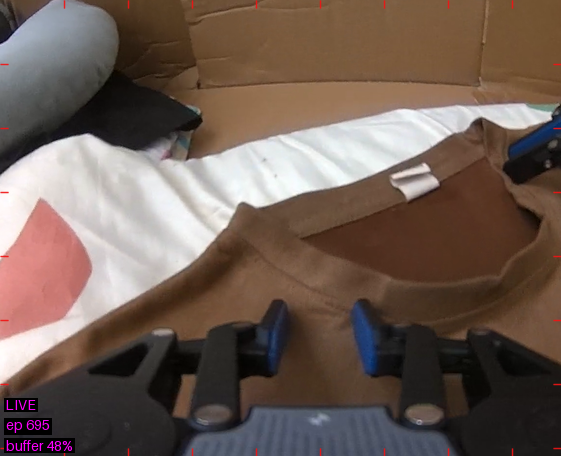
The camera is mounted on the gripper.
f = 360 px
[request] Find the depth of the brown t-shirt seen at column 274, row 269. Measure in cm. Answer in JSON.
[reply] {"result_cm": 17.2}
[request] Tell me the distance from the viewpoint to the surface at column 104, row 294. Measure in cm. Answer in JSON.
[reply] {"result_cm": 16.2}
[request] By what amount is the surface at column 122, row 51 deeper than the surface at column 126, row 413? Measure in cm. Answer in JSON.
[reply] {"result_cm": 27.3}
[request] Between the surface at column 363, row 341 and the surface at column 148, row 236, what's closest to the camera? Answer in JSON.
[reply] {"result": "surface at column 363, row 341"}
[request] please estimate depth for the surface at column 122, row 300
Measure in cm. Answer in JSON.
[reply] {"result_cm": 16.5}
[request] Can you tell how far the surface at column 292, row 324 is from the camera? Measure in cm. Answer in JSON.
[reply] {"result_cm": 15.5}
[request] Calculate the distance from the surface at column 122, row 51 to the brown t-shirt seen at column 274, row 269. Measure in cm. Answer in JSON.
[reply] {"result_cm": 31.0}
